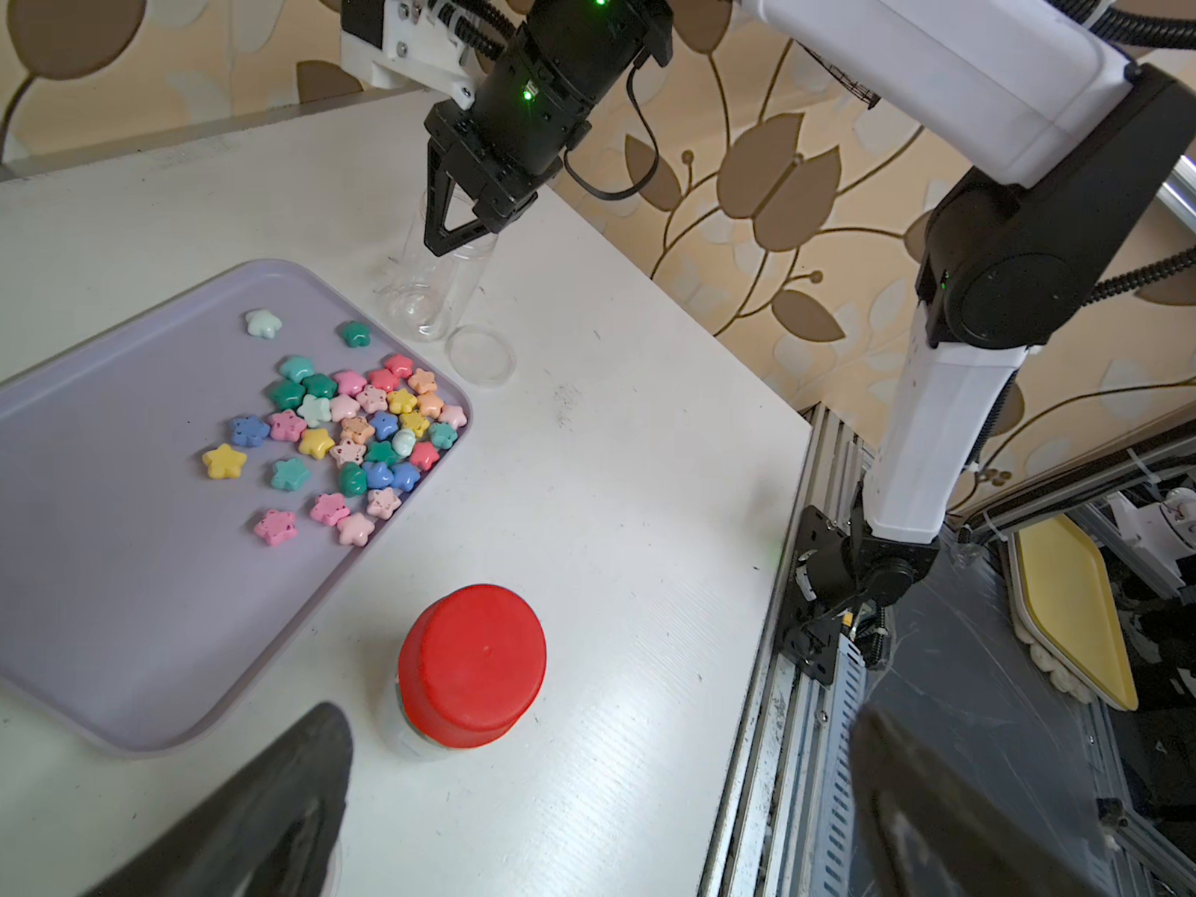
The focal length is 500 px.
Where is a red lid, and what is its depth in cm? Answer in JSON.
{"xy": [471, 655], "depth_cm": 23.9}
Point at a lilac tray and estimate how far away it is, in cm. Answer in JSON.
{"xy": [82, 565], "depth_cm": 28.5}
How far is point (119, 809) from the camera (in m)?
0.249
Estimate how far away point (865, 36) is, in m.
0.254
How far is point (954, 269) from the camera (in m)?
0.306
